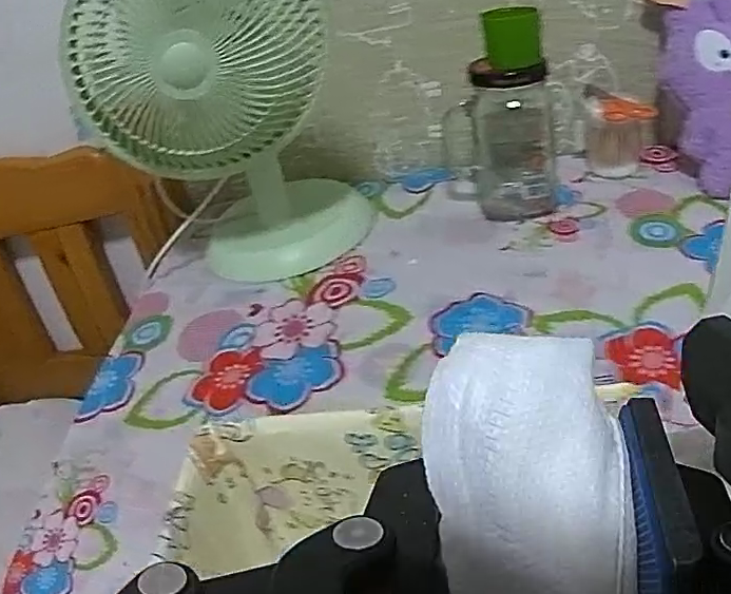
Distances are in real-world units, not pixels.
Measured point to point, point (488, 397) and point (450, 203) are 55.1 cm apart.
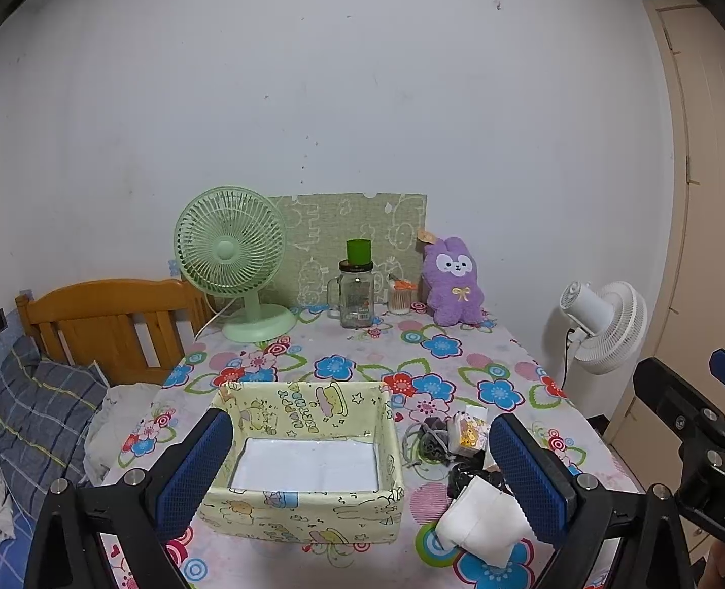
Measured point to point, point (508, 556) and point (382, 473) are 15.7 cm apart.
